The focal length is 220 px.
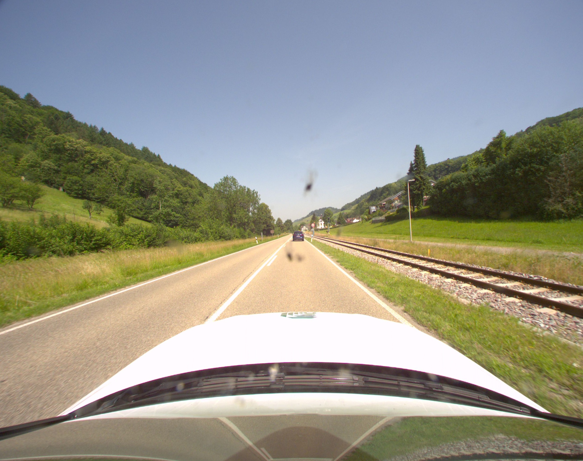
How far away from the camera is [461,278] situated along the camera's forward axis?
6.92m

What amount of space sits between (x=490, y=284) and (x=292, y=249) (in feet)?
45.6

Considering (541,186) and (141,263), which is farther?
(541,186)

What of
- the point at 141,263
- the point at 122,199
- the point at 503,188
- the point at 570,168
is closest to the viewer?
the point at 141,263

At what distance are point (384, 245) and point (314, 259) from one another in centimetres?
1228

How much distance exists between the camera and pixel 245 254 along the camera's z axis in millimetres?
16256

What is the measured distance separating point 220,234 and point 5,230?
93.5ft

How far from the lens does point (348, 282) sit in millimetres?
6570

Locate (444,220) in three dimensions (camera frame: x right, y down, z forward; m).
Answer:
(28.29, -1.56, 41.56)

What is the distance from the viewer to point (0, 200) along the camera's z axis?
48.5 meters

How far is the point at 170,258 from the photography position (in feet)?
36.4

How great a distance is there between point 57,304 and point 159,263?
203 inches

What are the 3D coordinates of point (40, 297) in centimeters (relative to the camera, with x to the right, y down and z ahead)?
(-635, 167, 544)

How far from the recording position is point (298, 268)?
9.19 m

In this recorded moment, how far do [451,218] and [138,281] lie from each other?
169ft

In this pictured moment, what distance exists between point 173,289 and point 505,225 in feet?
125

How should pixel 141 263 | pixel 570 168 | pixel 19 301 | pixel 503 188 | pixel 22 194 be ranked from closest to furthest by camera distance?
pixel 19 301 < pixel 141 263 < pixel 570 168 < pixel 503 188 < pixel 22 194

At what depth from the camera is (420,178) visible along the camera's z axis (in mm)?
53607

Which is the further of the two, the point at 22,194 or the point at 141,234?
the point at 22,194

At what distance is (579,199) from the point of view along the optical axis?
23.7 meters

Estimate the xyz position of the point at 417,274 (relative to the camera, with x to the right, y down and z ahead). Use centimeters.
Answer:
(464, 170, 832)

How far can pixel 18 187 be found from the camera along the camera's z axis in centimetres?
5025

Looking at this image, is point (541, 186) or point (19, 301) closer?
point (19, 301)
